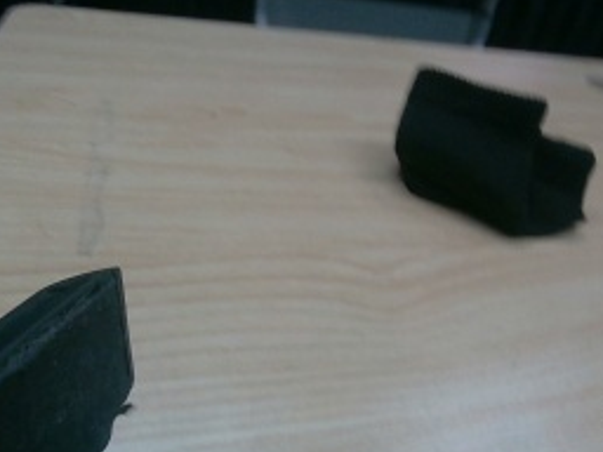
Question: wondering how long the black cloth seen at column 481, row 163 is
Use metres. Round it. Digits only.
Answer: 0.11

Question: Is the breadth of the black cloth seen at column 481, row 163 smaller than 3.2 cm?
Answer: no

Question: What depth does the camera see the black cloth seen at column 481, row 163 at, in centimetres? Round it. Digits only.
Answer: 26

